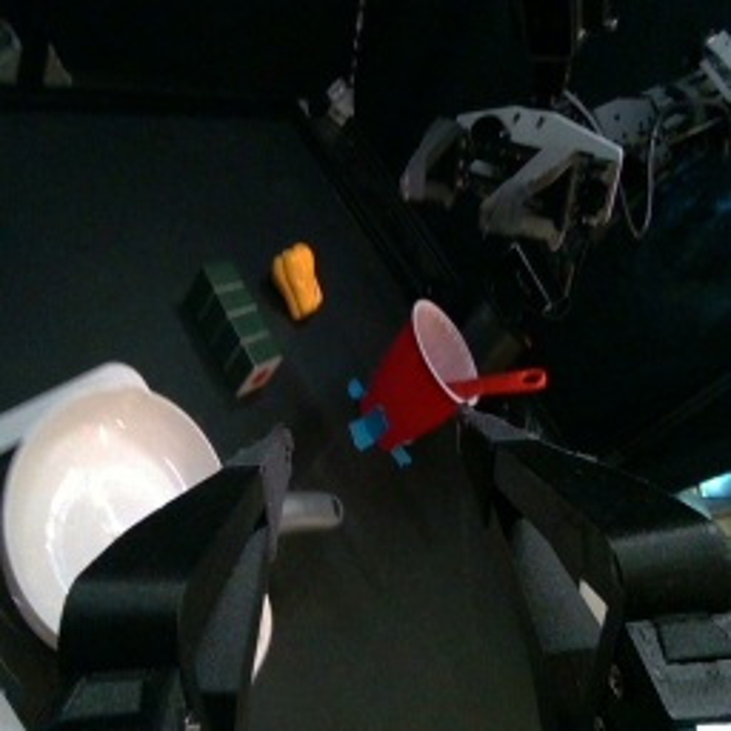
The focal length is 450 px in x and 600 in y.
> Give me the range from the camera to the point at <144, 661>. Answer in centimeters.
Around 6.8 cm.
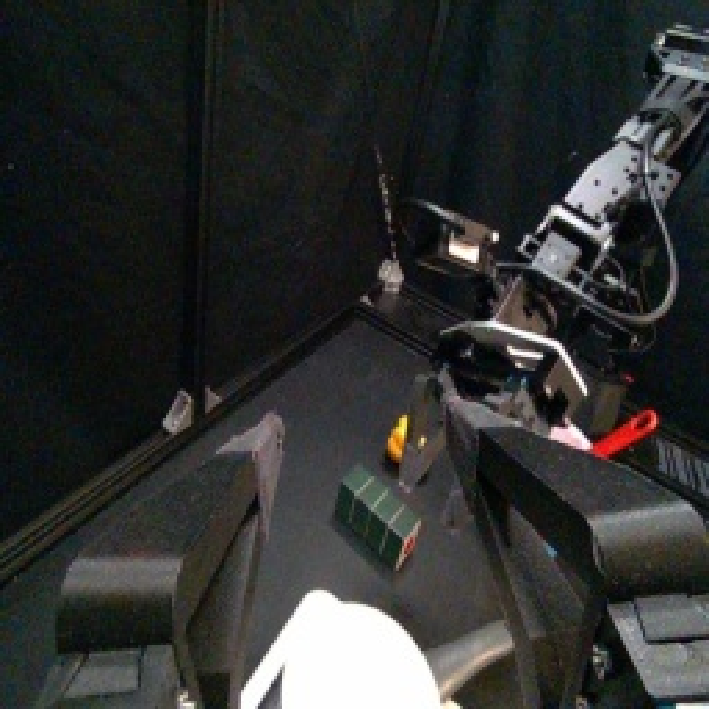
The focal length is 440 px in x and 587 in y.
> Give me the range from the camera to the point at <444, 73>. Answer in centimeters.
Around 92.3 cm.
